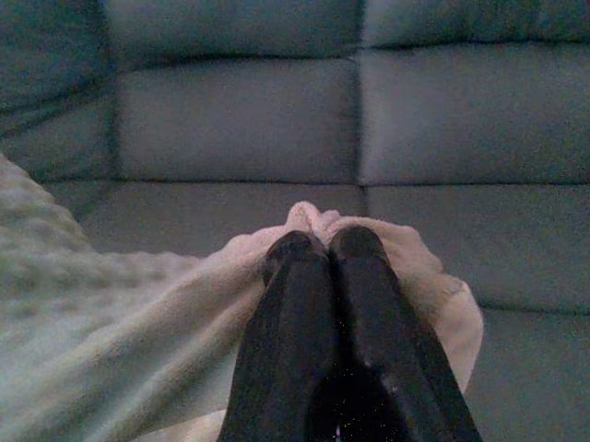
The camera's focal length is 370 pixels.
Along the camera's viewing axis, point (179, 75) is 32.1 inches out.
The depth of point (566, 390) is 16.2 inches.
Out of point (335, 299) and point (544, 216), the one further from the camera is point (544, 216).
Point (530, 268) lies at roughly 21.9 inches from the camera.
From point (43, 401) to point (530, 268) it is 24.5 inches.
